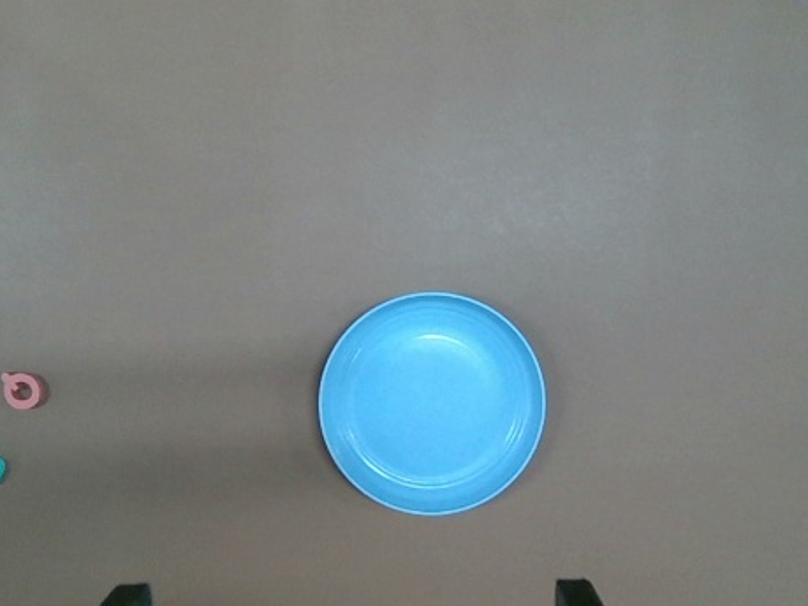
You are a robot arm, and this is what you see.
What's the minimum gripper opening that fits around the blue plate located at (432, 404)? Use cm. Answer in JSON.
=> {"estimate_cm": 19.9}
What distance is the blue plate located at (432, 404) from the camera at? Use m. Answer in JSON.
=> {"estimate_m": 0.614}
